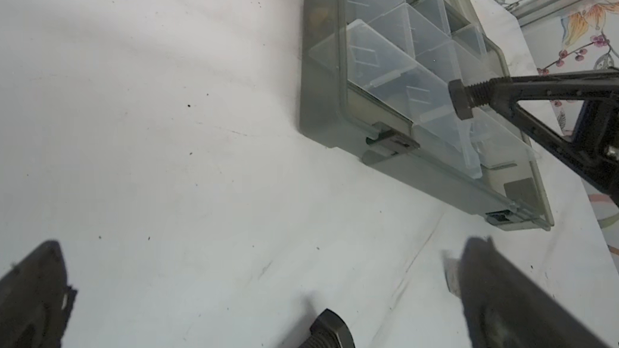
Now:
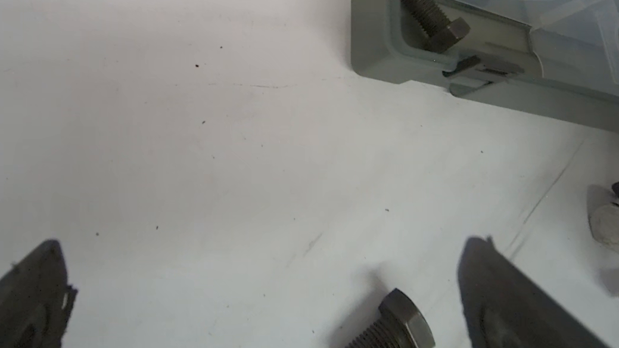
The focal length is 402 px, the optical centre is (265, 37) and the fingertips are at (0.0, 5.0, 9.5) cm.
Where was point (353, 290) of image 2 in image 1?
[292, 312]
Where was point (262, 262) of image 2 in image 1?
[228, 280]
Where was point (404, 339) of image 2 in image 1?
out of view
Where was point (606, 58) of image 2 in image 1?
[462, 150]
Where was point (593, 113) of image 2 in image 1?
[452, 190]
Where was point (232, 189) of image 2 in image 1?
[208, 214]
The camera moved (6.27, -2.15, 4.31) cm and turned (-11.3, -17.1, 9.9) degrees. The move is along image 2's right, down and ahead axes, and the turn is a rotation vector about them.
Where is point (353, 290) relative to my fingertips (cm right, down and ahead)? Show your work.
Same point in image 1: (292, 312)
Lens distortion: small
Corrected for the turn = (292, 312) rotated by (11.3, 17.1, -9.9) degrees = (449, 206)
Disparity in x = 449 − 353 = 96 px
Pixels from centre = 449 − 265 = 184 px
Depth = (focal length × move right − pixels from centre × move ahead) ÷ disparity = (402 × 6.27 − 184 × 4.31) ÷ 96 = (2520.54 − 793.04) ÷ 96 = 1727.5 ÷ 96 = 18.0 cm
Right of the camera ≈ 4.0 cm
Down from the camera ≈ 10.7 cm
Offset = (right, down, depth) − fingertips = (4.0, 10.7, 18.0) − (0.0, 5.0, 9.5) = (4.0, 5.7, 8.5) cm
Would the fingertips close on that exact spot? no
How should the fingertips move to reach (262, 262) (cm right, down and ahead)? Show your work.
Same point in image 1: (228, 280)
Lens distortion: small
Corrected for the turn = (228, 280) rotated by (11.3, 17.1, -9.9) degrees = (381, 180)
Disparity in x = 381 − 262 = 119 px
Pixels from centre = 381 − 265 = 116 px
Depth = (focal length × move right − pixels from centre × move ahead) ÷ disparity = (402 × 6.27 − 116 × 4.31) ÷ 119 = (2520.54 − 499.96) ÷ 119 = 2020.58 ÷ 119 = 17.0 cm
Right of the camera ≈ -0.1 cm
Down from the camera ≈ 8.9 cm
Offset = (right, down, depth) − fingertips = (-0.1, 8.9, 17.0) − (0.0, 5.0, 9.5) = (-0.1, 3.9, 7.5) cm
Would the fingertips close on that exact spot? no
